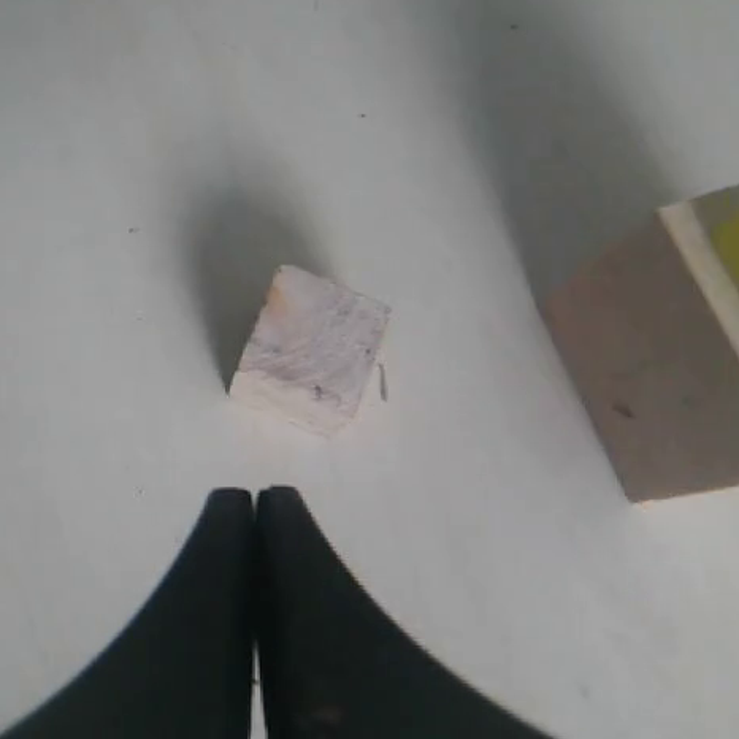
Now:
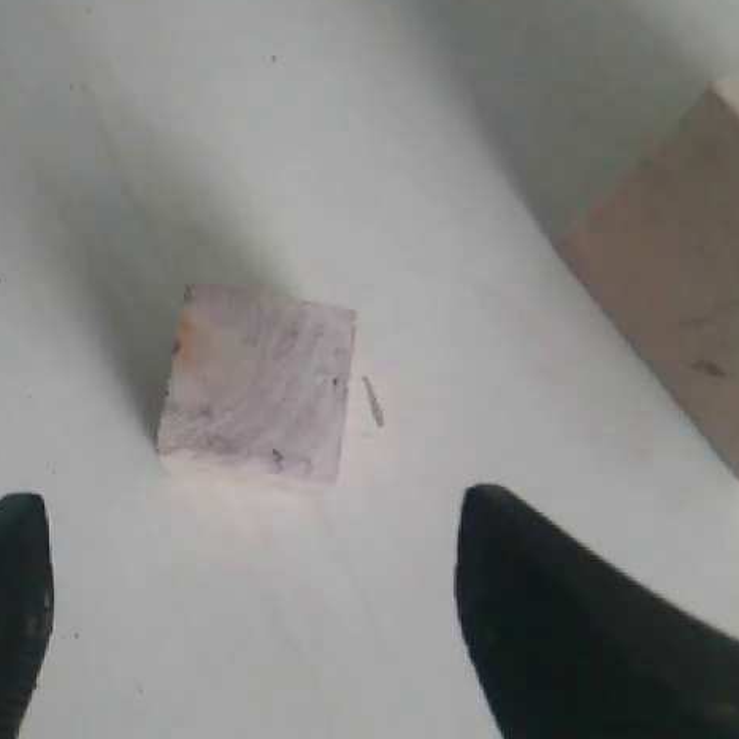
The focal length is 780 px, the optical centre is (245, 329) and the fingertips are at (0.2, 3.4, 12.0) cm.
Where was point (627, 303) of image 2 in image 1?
[578, 354]
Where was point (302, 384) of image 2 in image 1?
[345, 347]
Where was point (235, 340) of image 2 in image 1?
[306, 306]
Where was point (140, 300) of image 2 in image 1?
[230, 270]
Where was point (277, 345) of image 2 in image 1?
[334, 317]
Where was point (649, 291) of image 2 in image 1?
[595, 347]
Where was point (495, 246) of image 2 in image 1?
[494, 293]
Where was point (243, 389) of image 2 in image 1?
[305, 340]
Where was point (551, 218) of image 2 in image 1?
[538, 283]
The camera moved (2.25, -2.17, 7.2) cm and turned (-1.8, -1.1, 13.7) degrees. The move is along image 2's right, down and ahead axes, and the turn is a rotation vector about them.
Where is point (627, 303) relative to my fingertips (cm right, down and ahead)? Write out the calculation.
In image 1: (578, 354)
Lens distortion: small
With the camera's turn undone = (578, 354) rotated by (1.8, 1.1, -13.7) degrees = (590, 248)
Shift in y = 248 - 303 = -55 px
Pixels from centre = 248 - 329 = -81 px
Depth = (focal length · move down - pixels from centre · move ahead) / shift = (780 · (-2.17) - (-81) · 7.2) / (-55) = (-1692.6 - (-583.2)) / (-55) = -1109.4 / (-55) = 20.2 cm
Right of the camera = (x - centre x) · depth / focal length = (627 - 245) · 20.2 / 780 = 9.9 cm
Down from the camera = (y - centre y) · depth / focal length = (303 - 329) · 20.2 / 780 = -0.7 cm
From the fingertips = (right, down, depth) - fingertips = (9.9, -0.7, 20.2) - (0.2, 3.4, 12.0) = (9.7, -4.1, 8.2) cm
Is that point where the fingertips would close? no
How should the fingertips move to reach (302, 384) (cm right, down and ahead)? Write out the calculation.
In image 1: (345, 347)
Lens distortion: small
With the camera's turn undone = (345, 347) rotated by (1.8, 1.1, -13.7) degrees = (359, 297)
Shift in y = 297 - 384 = -87 px
Pixels from centre = 297 - 329 = -32 px
Depth = (focal length · move down - pixels from centre · move ahead) / shift = (780 · (-2.17) - (-32) · 7.2) / (-87) = (-1692.6 - (-230.4)) / (-87) = -1462.2 / (-87) = 16.8 cm
Right of the camera = (x - centre x) · depth / focal length = (302 - 245) · 16.8 / 780 = 1.2 cm
Down from the camera = (y - centre y) · depth / focal length = (384 - 329) · 16.8 / 780 = 1.2 cm
From the fingertips = (right, down, depth) - fingertips = (1.2, 1.2, 16.8) - (0.2, 3.4, 12.0) = (1.0, -2.2, 4.8) cm
Is that point where the fingertips would close? no
